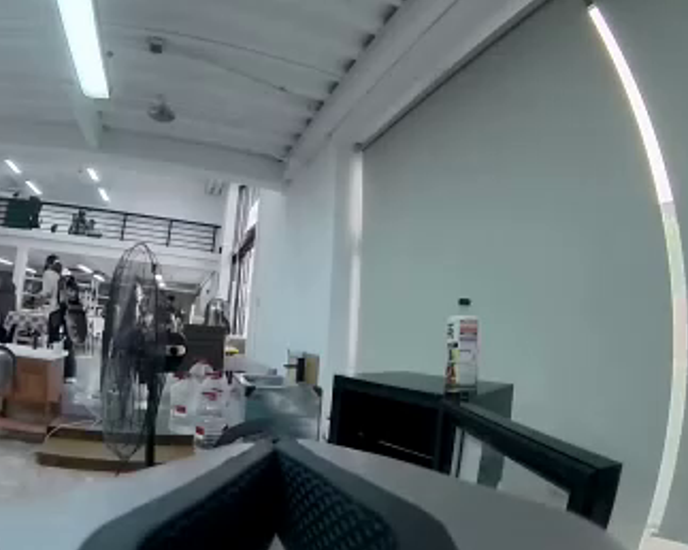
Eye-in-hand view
**Question:** I want the depth gap: how far behind the fridge at column 392, row 421 is point column 246, row 393 (m)?
**Answer:** About 1.01 metres.

**Question:** Quick check: how far is point column 246, row 393 from the fridge at column 392, row 421 (m)?
**Answer:** About 1.30 metres.

**Question:** Please determine whether point column 267, row 69 is closer to the camera than point column 226, row 116. (yes/no)
**Answer:** Yes.

**Question:** What's the distance from my viewpoint to point column 228, row 278 (m)?
**Answer:** About 4.54 metres.

